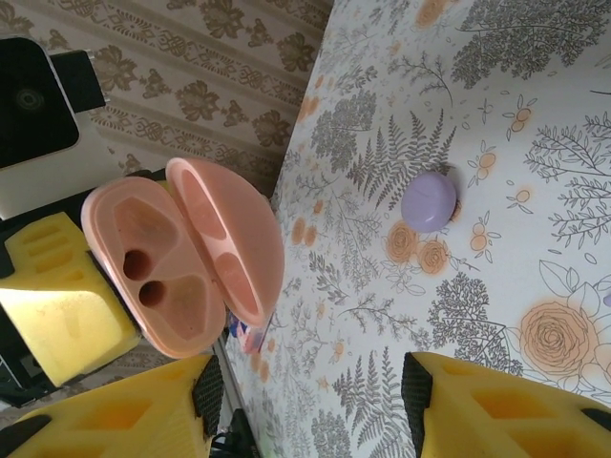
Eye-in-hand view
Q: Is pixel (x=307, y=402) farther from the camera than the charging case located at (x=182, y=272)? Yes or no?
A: Yes
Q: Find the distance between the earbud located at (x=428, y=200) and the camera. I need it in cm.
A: Depth: 28.6cm.
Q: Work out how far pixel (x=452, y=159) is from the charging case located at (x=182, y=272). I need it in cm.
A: Estimated: 26.4cm.
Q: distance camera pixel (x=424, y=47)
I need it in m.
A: Around 0.366m.
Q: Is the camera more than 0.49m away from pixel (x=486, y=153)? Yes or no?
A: No
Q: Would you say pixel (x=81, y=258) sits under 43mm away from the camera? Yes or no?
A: No
